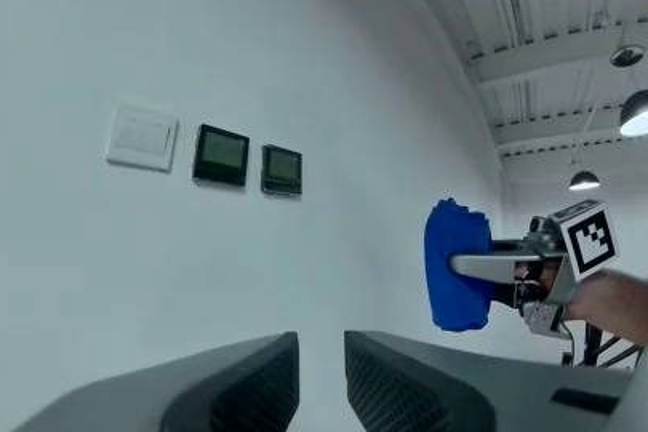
the panels at (x=223, y=154) breadth: 86 mm.
camera depth of the cloth at (x=450, y=300): 252 mm.
viewer distance to the panels at (x=223, y=154): 383 mm.
